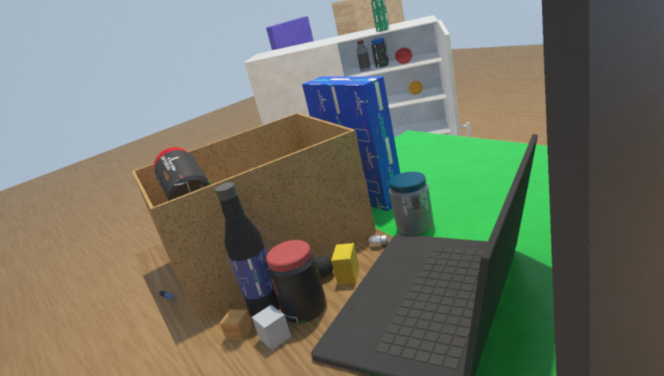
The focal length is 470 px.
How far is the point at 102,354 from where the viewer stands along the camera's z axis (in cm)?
178.4

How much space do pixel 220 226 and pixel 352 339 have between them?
29.2 cm

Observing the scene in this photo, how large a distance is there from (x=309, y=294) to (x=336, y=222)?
0.208 metres

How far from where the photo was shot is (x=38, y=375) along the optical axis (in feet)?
5.749

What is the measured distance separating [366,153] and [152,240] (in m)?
1.976

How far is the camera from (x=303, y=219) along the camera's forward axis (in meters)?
0.867

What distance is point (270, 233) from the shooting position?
84.2 cm

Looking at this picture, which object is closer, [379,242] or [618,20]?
[618,20]

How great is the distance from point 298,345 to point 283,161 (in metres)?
0.306

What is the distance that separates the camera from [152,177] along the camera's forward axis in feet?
3.174

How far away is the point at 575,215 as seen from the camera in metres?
0.239

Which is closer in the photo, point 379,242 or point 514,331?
point 514,331

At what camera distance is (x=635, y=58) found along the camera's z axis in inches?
9.26

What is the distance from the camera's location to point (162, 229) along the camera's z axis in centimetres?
74.8

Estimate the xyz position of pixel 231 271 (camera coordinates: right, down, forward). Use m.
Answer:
(-0.177, 0.146, 0.825)

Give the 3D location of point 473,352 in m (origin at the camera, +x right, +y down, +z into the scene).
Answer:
(0.154, 0.180, 0.513)

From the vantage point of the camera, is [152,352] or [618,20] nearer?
[618,20]
